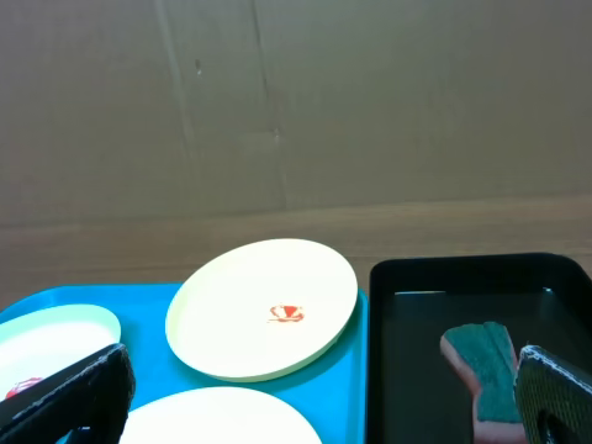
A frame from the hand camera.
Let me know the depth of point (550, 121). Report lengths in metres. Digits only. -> 0.527
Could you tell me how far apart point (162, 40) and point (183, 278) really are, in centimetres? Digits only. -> 34.9
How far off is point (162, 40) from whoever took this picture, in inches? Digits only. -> 23.4
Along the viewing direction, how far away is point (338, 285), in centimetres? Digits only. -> 39.8
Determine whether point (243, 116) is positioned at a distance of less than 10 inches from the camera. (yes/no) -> no
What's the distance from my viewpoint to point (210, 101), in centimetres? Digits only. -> 61.7
